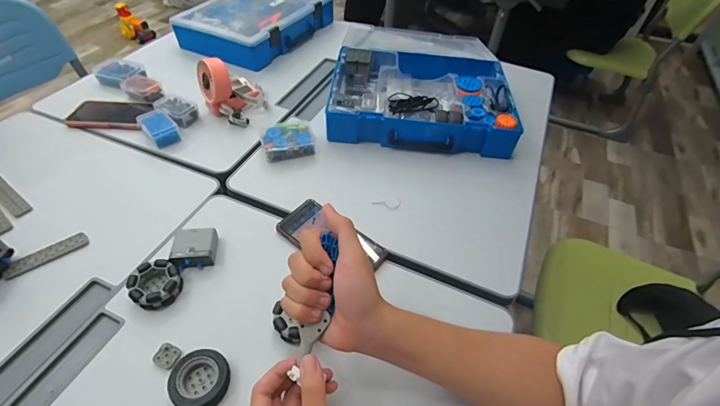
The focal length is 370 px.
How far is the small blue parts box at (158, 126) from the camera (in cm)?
69.7
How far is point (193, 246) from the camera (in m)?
0.51
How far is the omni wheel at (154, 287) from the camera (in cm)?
48.7
